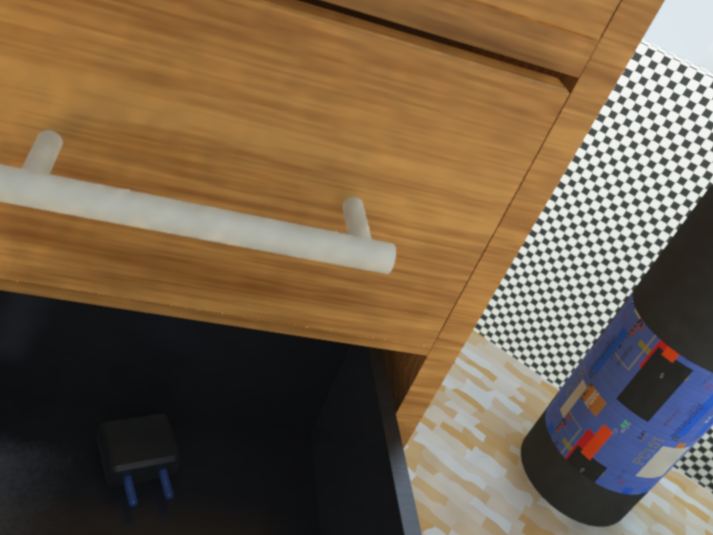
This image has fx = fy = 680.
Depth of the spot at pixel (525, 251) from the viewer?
Roughly 36.8 inches
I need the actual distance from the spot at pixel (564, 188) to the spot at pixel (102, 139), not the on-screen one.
Roughly 29.0 inches
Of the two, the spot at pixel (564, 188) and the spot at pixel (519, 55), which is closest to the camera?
The spot at pixel (519, 55)
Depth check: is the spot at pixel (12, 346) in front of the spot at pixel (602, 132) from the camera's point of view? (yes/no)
Yes
